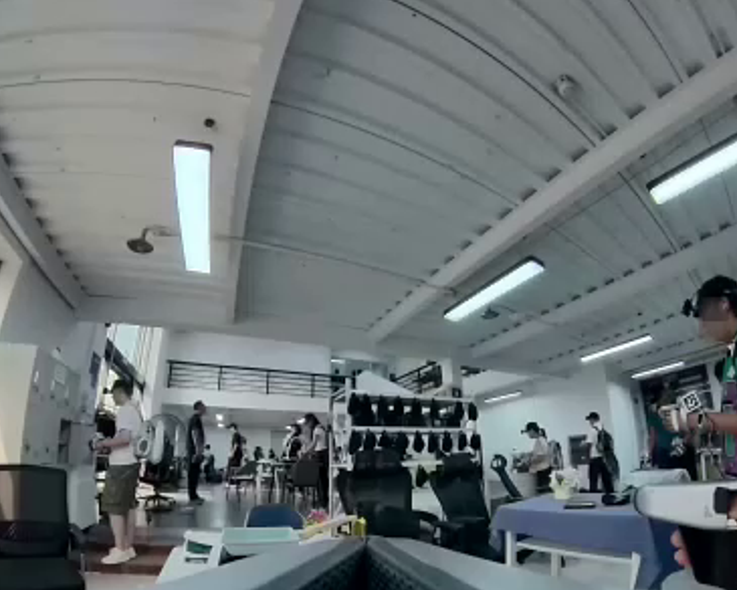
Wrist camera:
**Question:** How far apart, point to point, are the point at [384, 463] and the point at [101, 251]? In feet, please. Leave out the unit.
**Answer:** 11.4

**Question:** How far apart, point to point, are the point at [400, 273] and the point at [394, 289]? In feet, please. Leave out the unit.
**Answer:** 1.1

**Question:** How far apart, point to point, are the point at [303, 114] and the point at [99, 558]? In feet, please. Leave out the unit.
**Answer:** 13.5

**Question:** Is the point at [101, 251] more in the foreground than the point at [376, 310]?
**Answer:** Yes

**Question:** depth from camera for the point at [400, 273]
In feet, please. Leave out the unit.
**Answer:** 11.4

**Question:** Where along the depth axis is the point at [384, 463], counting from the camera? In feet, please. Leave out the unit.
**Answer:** 6.2

